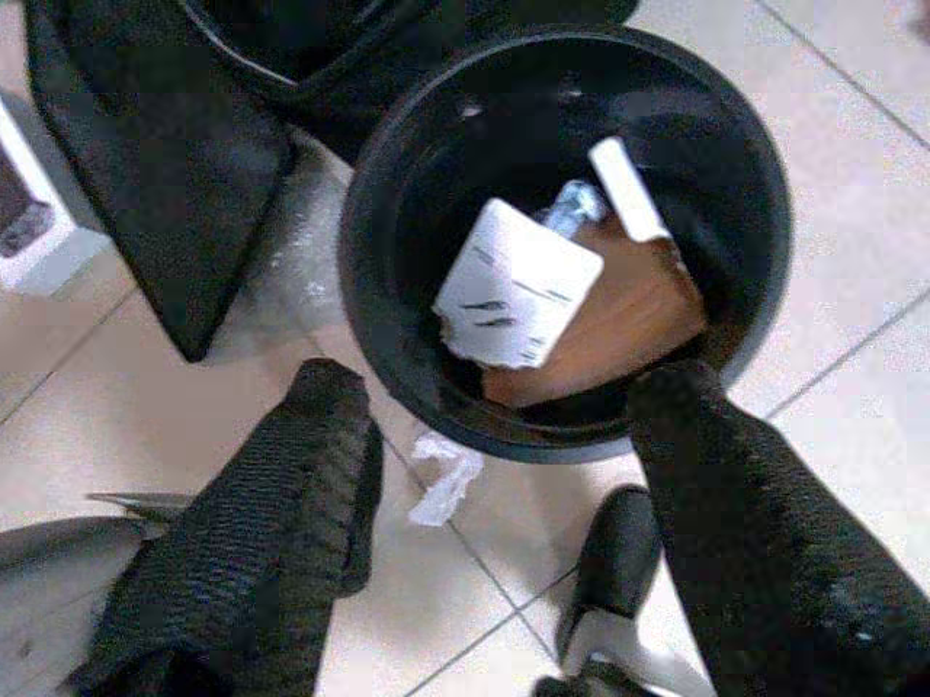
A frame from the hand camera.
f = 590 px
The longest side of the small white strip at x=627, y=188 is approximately 8 cm.
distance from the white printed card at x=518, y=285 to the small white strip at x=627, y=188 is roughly 10 cm
